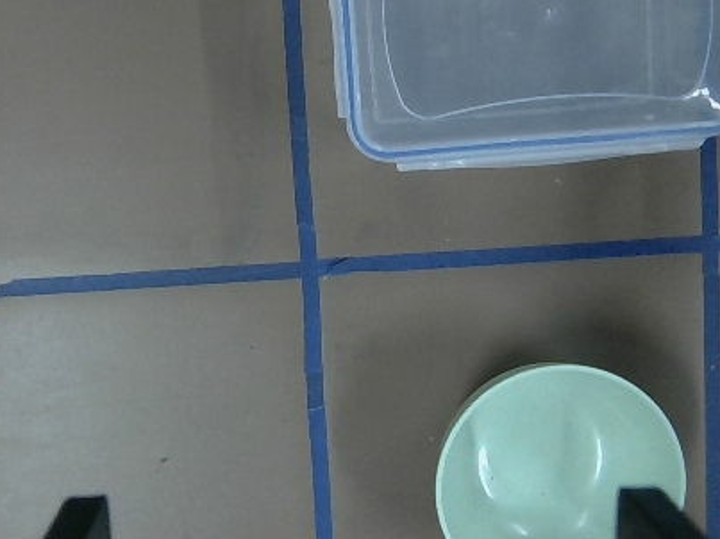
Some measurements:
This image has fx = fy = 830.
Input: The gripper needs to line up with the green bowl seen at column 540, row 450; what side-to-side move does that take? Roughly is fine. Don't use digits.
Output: right: five inches
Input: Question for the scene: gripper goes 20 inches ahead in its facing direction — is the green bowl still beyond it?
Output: no
